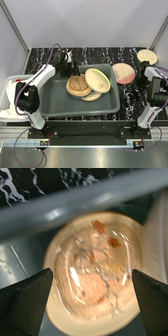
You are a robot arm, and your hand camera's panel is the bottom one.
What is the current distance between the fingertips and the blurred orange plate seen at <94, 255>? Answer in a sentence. Measured from the fingertips, the blurred orange plate seen at <94, 255> is 64 mm away.
